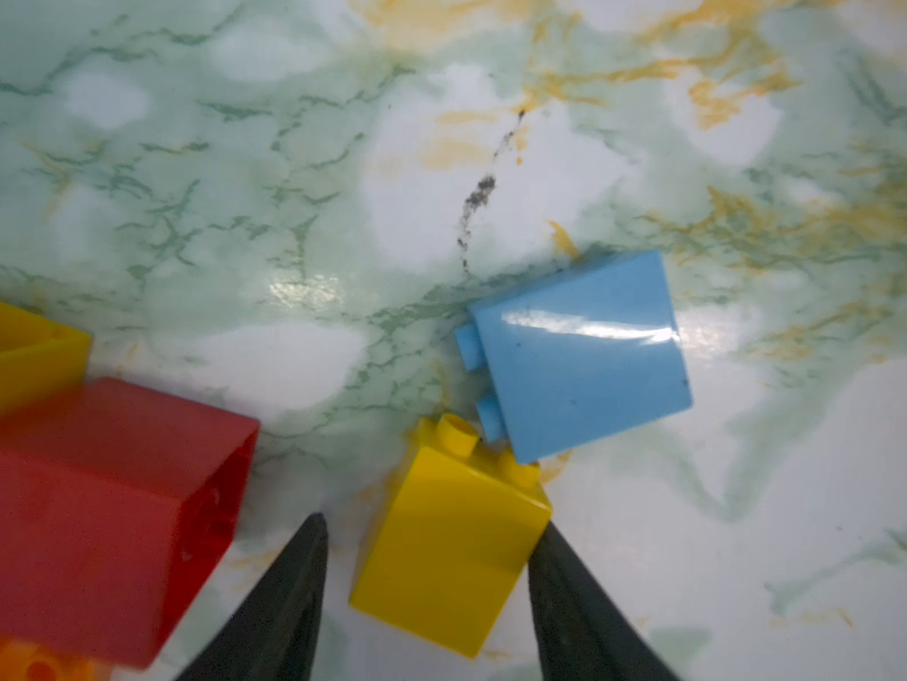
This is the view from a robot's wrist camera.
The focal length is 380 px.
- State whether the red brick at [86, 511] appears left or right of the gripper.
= left
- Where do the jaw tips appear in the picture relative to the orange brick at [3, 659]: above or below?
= above
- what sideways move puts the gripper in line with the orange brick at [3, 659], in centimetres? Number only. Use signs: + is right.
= -9.5
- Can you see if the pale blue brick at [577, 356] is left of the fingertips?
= nope
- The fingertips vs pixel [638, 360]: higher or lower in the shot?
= lower
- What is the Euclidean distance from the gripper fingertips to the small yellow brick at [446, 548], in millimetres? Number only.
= 17
